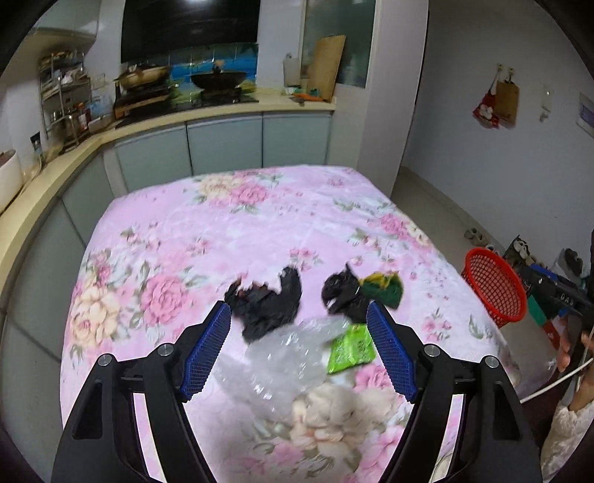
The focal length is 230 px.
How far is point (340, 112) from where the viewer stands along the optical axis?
3.333 feet

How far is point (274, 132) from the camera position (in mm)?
1044

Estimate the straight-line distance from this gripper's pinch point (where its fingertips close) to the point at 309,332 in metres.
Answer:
0.081

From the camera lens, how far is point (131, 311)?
243 millimetres

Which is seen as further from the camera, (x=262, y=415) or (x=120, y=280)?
(x=120, y=280)

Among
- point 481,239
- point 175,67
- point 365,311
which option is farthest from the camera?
point 481,239

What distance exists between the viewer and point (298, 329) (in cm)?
18.9

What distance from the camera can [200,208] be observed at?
0.410 m

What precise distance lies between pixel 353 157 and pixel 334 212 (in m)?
0.751

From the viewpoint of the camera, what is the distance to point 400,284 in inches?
11.15

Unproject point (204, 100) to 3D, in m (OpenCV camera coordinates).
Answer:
(-0.518, -0.824, 1.017)

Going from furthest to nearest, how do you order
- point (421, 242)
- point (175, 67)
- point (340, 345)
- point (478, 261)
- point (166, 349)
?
point (175, 67) → point (478, 261) → point (421, 242) → point (340, 345) → point (166, 349)

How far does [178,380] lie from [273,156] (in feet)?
3.934

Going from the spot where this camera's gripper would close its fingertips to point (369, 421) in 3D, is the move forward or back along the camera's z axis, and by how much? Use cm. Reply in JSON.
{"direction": "forward", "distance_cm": 2.3}

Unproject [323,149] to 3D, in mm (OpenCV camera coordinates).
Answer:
(155, -556, 1222)

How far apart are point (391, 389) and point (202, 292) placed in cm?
26.5

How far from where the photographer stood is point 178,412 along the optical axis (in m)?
0.044

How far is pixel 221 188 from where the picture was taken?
0.461m

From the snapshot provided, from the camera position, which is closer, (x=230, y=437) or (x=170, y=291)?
(x=230, y=437)

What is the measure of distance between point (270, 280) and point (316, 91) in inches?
47.07

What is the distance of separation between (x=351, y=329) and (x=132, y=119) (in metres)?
1.336

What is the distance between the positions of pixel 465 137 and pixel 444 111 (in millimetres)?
343

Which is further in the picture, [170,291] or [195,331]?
[170,291]

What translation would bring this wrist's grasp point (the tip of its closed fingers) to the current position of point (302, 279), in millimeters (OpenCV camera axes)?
(8, 11, 186)

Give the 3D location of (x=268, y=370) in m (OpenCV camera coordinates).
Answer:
(-0.022, 0.098, 0.163)

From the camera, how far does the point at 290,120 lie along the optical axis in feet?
3.368

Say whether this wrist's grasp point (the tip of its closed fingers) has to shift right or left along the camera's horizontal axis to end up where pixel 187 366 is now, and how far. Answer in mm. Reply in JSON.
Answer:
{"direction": "left", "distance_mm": 37}
